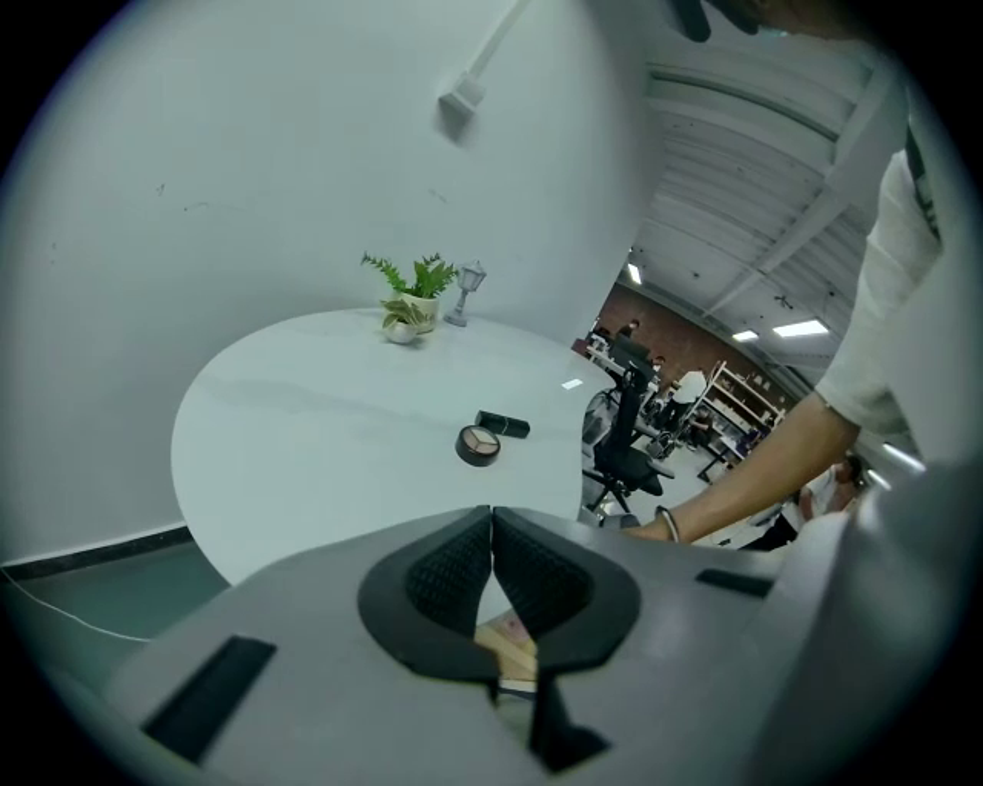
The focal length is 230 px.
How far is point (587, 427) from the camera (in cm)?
235.1
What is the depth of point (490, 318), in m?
0.94
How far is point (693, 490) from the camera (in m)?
2.54
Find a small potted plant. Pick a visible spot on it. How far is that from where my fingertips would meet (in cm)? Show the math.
Where the fingertips would meet: at (505, 501), depth ≈ 11.0 cm
Small potted plant: at (404, 320), depth ≈ 39.5 cm
Forward = object depth - fingertip depth = 39.5 - 11.0 = 28.5 cm
Right of the fingertips ≈ -16.1 cm
Down from the fingertips ≈ -19.0 cm
Total distance = sqrt(forward^2 + right^2 + down^2) = sqrt(28.5^2 + (-16.1)^2 + (-19.0)^2) = 37.8 cm
